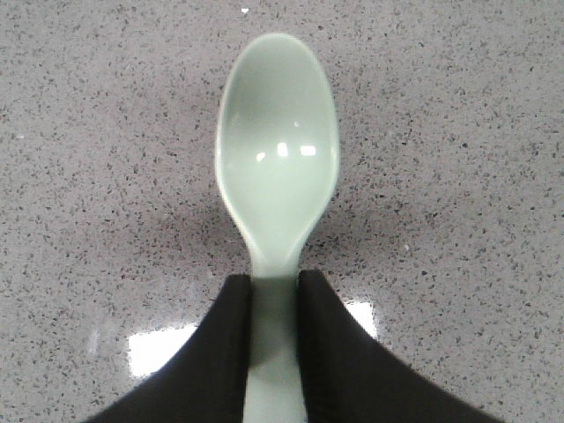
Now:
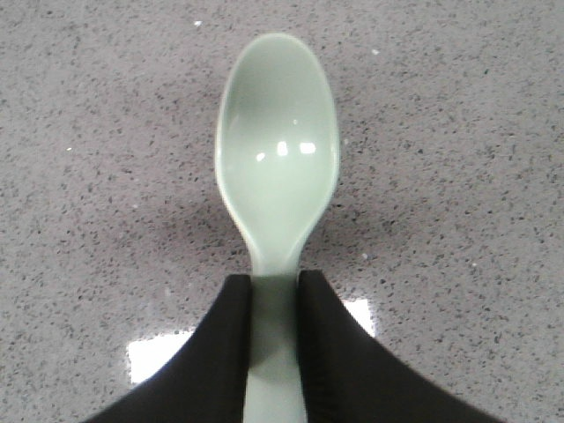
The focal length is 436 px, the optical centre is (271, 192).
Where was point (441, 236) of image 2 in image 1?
[446, 237]
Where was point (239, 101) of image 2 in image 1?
moved
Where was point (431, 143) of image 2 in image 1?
[435, 144]
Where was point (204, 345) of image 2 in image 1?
on the gripper
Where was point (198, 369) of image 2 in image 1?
on the gripper
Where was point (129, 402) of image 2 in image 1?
on the gripper
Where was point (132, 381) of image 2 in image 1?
hidden
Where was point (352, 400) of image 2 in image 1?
on the gripper
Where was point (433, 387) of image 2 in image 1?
on the gripper
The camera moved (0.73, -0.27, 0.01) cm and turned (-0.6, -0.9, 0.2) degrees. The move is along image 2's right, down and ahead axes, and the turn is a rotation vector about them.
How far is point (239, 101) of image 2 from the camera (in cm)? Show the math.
In image 1: it moved, so can't triangulate
Depth ≈ 14.5 cm
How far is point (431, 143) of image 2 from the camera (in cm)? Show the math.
In image 1: (435, 144)
Lens distortion: small
Corrected for the turn = (435, 144) rotated by (0.6, 0.9, -0.2) degrees = (443, 138)
Shift in x = 443 − 431 = 12 px
Pixels from centre = 443 − 271 = 172 px
Depth = (focal length × move right − pixels from centre × move ahead) ÷ shift = (436 × 0.73 − 172 × 0.01) ÷ 12 = (318.28 − 1.72) ÷ 12 = 316.56 ÷ 12 = 26.4 cm
